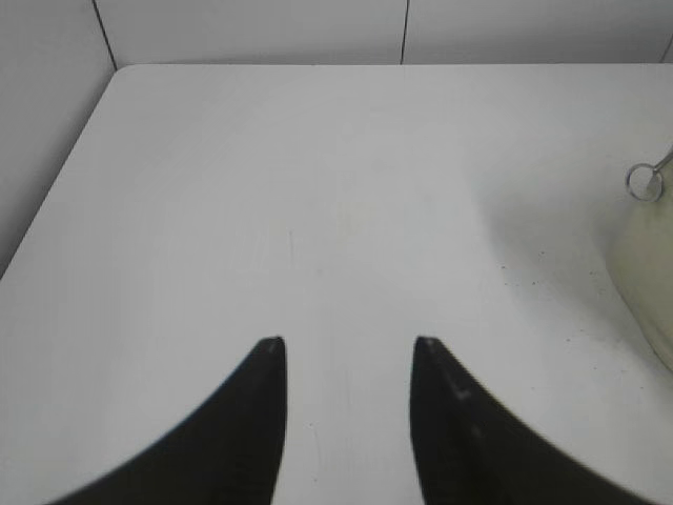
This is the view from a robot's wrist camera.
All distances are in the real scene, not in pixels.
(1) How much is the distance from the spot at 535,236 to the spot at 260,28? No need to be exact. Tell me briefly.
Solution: That's roughly 44 centimetres.
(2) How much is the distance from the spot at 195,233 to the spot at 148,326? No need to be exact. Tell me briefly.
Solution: That's roughly 10 centimetres.
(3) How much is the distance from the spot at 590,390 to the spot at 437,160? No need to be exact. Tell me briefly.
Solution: That's roughly 27 centimetres.
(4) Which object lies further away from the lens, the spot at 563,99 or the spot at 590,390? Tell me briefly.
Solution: The spot at 563,99 lies farther out.
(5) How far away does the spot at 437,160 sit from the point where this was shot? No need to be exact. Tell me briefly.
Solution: 56 centimetres, roughly.
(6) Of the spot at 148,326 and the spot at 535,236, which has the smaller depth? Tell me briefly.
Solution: The nearer one is the spot at 148,326.
